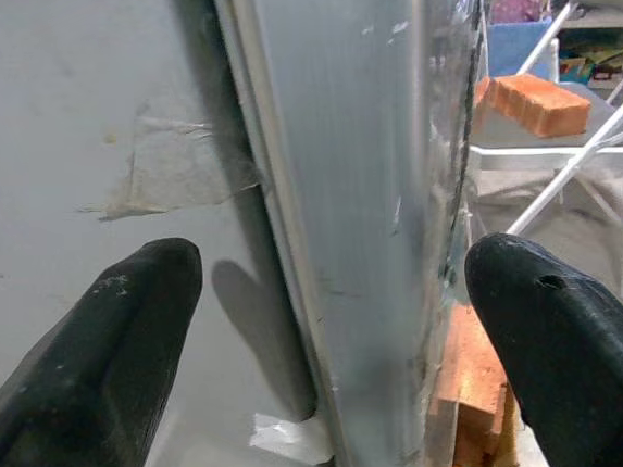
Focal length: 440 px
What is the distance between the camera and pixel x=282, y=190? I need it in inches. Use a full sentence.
Pixel x=282, y=190 has a depth from the camera of 3.7 inches.
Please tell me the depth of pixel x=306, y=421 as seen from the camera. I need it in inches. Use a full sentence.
The depth of pixel x=306, y=421 is 6.6 inches.
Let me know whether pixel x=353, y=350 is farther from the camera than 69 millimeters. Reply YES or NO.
YES
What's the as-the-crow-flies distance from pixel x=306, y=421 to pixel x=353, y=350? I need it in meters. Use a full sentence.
The straight-line distance between pixel x=306, y=421 and pixel x=353, y=350 is 0.058 meters.
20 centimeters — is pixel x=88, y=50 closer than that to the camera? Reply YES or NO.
YES
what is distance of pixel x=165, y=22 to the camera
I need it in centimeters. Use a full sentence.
Relative to the camera, pixel x=165, y=22 sits at a depth of 8.3 centimeters.
